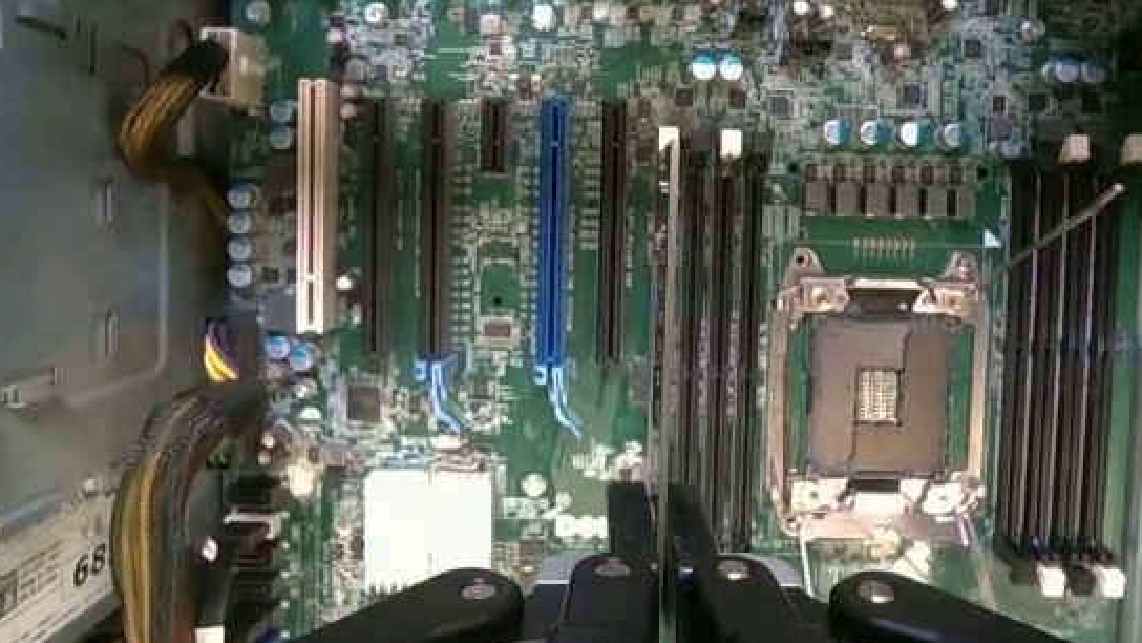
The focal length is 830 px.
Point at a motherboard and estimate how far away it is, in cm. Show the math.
Position in the image: (572, 238)
Endpoints: (230, 268), (1132, 287)
Span in the image = √((1132 − 230)² + (287 − 268)²) = 902 px
Actual span ≈ 31.6 cm
Distance from the camera = focal length × actual span / span in the image = 830 × 31.6 / 902 = 29.1 cm
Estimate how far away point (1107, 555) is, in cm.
28.2
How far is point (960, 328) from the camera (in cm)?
29.1
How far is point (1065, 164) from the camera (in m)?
0.28
